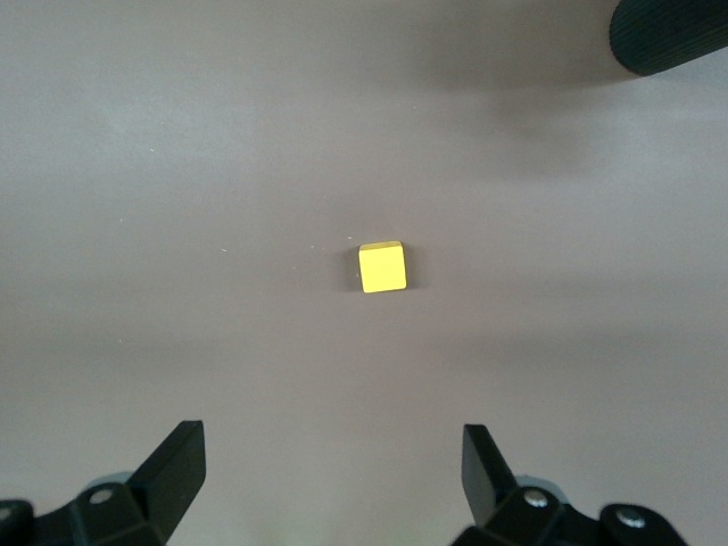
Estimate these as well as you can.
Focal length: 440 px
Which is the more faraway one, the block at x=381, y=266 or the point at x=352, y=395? The point at x=352, y=395
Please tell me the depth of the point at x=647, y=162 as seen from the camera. ~498 millimeters
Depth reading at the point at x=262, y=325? ~557 millimeters
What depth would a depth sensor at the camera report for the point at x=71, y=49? ~490 millimeters
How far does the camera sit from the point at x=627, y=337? ~546 millimeters
